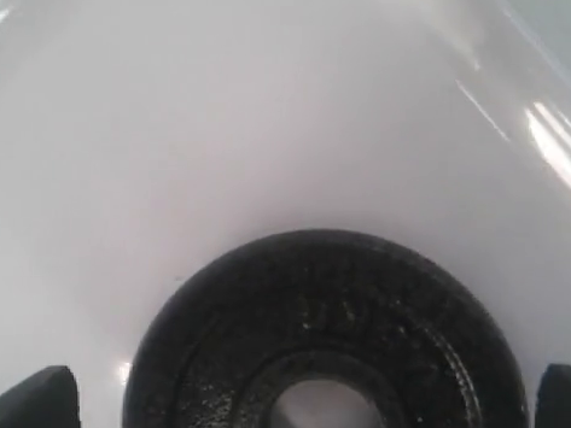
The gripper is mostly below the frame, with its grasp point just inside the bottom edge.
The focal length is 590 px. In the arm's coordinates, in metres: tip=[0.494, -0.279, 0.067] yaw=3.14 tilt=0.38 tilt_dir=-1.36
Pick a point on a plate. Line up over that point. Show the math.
Plate: pixel (327, 409)
Where the gripper would land: (316, 381)
Error right in the picture ≈ 0.003 m
Error up in the picture ≈ -0.007 m
Picture right, in the arm's axes = (cos(yaw), sin(yaw)) = (cos(3.14), sin(3.14)) = (-1.000, 0.002)
Picture up, in the arm's axes = (-sin(yaw), cos(yaw)) = (-0.002, -1.000)
Move = error right × picture right + error up × picture up = 0.003 × (-1.000, 0.002) + (-0.007) × (-0.002, -1.000) = (-0.003, 0.007) m
Goal = tip + move = (0.494, -0.279) + (-0.003, 0.007) = (0.491, -0.272) m
Length of the move = √((-0.003)² + 0.007²) = 0.008 m
Lined up to begin with (within 0.02 m)? 0.008 < 0.02, so yes
